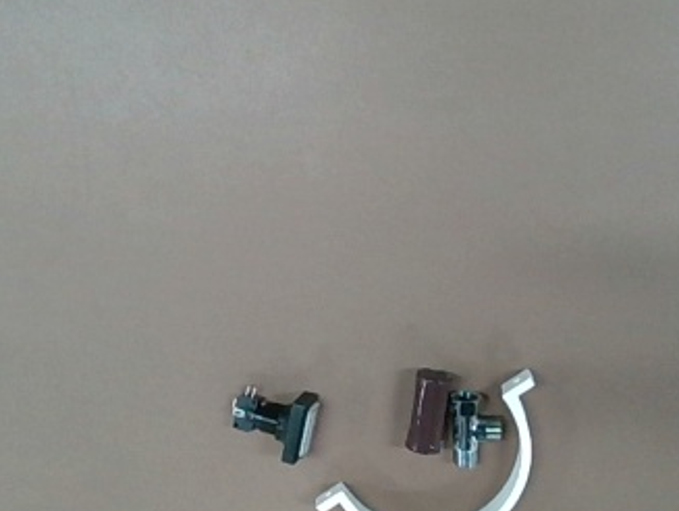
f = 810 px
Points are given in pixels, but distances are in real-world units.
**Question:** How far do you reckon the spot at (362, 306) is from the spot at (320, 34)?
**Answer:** 202 mm.

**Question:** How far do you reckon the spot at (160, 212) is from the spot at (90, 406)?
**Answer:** 170 mm.

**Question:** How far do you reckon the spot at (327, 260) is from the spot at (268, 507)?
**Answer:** 211 mm.

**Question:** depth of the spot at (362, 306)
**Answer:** 620 mm.

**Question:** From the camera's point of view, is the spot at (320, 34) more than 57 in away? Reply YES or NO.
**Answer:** NO.

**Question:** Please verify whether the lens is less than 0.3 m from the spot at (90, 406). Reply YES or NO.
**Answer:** NO.

